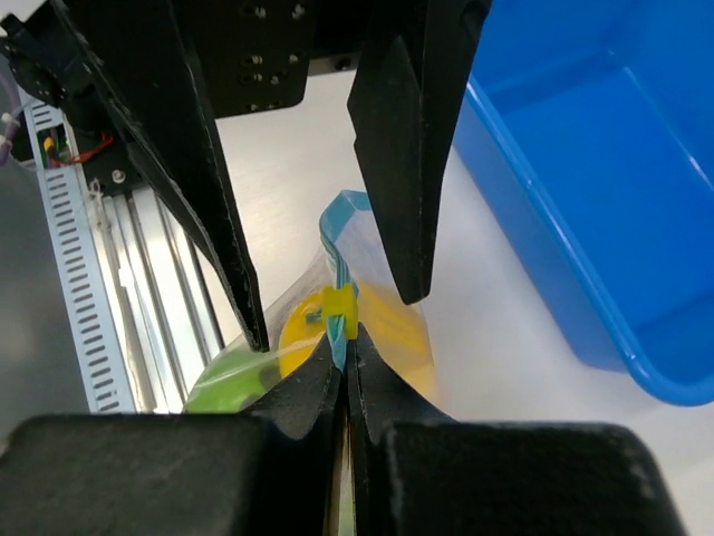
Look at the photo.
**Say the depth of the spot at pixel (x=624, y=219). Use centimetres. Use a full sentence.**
The spot at pixel (x=624, y=219) appears at a camera distance of 47.1 cm.

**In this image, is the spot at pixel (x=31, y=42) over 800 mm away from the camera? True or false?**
False

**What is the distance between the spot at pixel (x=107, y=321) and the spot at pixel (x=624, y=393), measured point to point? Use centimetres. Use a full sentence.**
Between the spot at pixel (x=107, y=321) and the spot at pixel (x=624, y=393), the distance is 50.8 cm.

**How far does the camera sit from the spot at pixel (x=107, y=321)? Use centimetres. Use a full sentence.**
Looking through the camera, the spot at pixel (x=107, y=321) is about 42.2 cm away.

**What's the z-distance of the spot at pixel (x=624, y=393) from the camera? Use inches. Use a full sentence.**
The spot at pixel (x=624, y=393) appears at a camera distance of 16.6 in.

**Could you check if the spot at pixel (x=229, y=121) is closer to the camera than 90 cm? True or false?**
True

